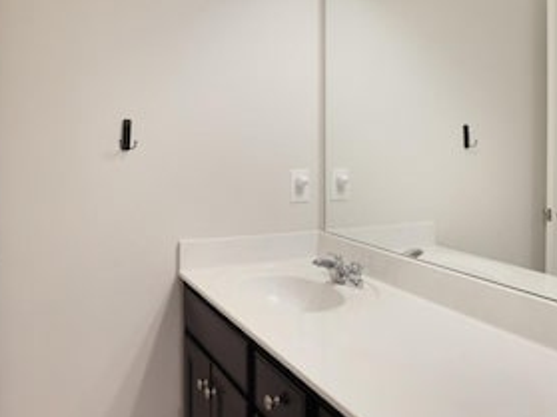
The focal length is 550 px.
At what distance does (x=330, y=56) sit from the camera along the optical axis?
2.09 meters

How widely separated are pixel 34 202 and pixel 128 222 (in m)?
0.30

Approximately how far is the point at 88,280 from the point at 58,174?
1.19ft

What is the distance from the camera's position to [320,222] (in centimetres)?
222

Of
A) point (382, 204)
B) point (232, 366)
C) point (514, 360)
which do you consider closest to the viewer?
point (514, 360)

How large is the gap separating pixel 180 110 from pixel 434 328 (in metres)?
1.08

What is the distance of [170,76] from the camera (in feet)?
6.13

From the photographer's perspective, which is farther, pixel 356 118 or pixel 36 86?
pixel 356 118

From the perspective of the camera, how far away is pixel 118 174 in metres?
1.84

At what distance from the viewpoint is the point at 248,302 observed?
164 cm

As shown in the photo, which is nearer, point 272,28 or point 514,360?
point 514,360

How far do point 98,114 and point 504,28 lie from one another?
1.27 meters

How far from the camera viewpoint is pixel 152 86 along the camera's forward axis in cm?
185

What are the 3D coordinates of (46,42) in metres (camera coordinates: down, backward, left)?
(-0.53, -1.70, 0.73)

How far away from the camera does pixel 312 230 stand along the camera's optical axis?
7.21 ft

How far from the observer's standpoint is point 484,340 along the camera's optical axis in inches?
53.8

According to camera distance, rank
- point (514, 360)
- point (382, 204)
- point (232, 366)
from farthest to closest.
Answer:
point (382, 204) > point (232, 366) > point (514, 360)

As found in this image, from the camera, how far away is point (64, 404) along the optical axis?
1859 mm

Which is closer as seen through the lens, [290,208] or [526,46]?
[526,46]

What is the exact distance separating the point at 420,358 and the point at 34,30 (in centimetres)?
145

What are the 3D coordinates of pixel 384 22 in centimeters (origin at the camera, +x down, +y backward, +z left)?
(-66, -190, -37)

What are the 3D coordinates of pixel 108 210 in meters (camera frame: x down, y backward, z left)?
(0.00, -1.84, 0.57)

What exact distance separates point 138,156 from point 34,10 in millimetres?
562
